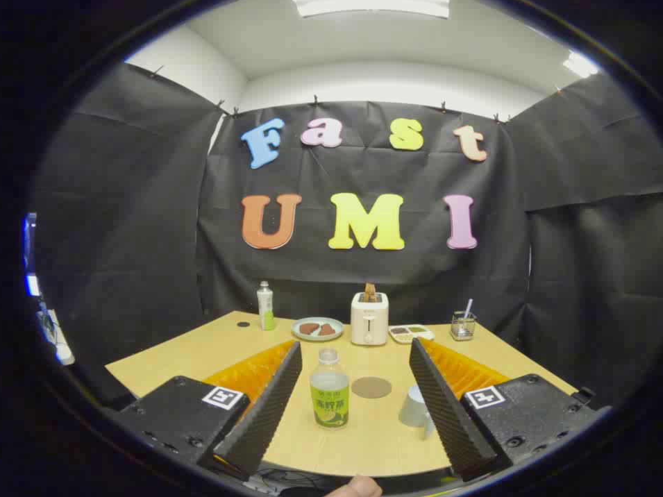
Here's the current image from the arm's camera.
Q1. For this image, determine the depth of the small tray @ 411,333.
A1. 73.4 cm

Q2. How much is the distance from the small tray @ 411,333 to the bottle @ 330,390?
A2. 57.9 cm

Q3. Which of the toaster @ 370,317 or the coaster @ 371,386 is the shorter distance from the camera?
A3. the coaster

